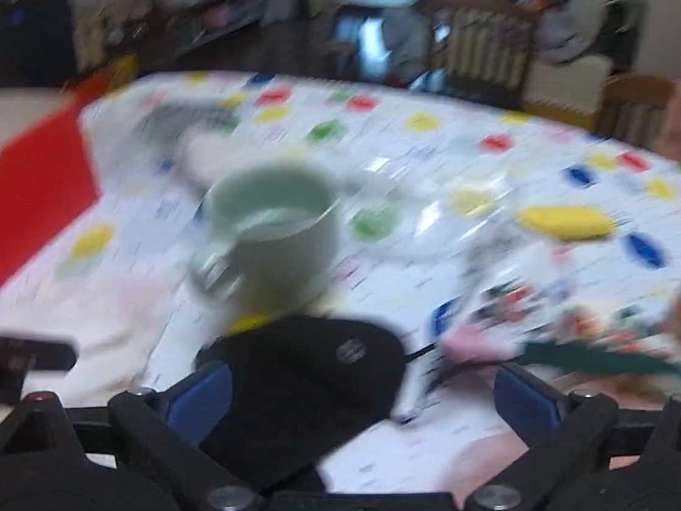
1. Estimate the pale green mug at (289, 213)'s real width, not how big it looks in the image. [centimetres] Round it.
About 8 centimetres.
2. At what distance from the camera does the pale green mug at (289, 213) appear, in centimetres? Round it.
About 32 centimetres.
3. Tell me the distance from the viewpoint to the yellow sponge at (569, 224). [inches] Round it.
About 15 inches.
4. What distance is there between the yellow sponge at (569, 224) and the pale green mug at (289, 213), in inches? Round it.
About 9 inches.
